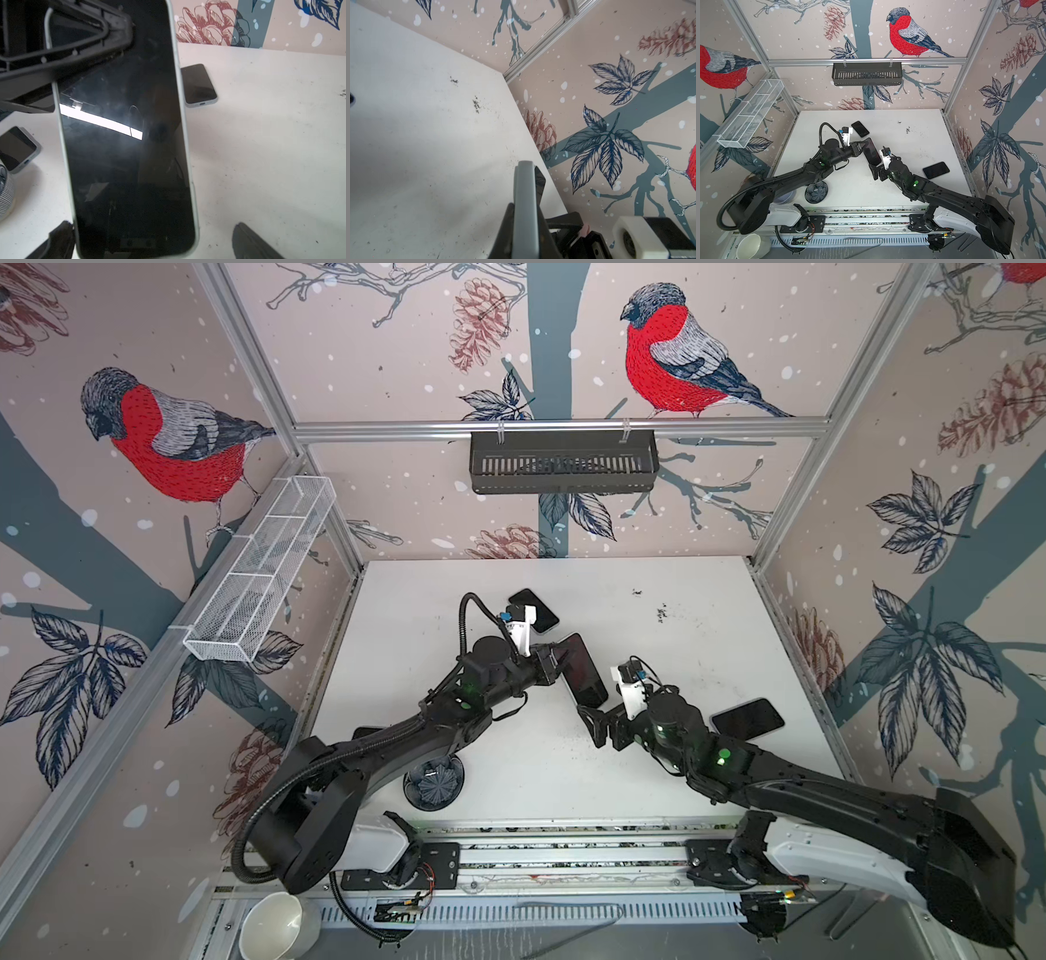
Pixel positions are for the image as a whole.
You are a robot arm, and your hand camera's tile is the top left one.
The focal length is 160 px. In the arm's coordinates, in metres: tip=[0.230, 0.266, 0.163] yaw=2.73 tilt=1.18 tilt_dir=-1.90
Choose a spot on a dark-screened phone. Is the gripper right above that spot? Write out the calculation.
Dark-screened phone: pixel (126, 147)
Spot straight below the gripper: (152, 231)
Gap right in the picture: about -0.009 m
Gap up in the picture: about 0.035 m
Picture right, in the arm's axes = (cos(yaw), sin(yaw)) = (cos(2.73), sin(2.73)) = (-0.916, 0.400)
Picture up, in the arm's axes = (-sin(yaw), cos(yaw)) = (-0.400, -0.916)
Move = gap right * picture right + gap up * picture up = -0.009 * (-0.916, 0.400) + 0.035 * (-0.400, -0.916) = (-0.006, -0.036) m
Goal = tip + move = (0.230, 0.266) + (-0.006, -0.036) = (0.224, 0.230) m
Distance to move = sqrt((-0.006)^2 + (-0.036)^2) = 0.036 m
Lined up (within 0.02 m)? 0.036 >= 0.02, so no
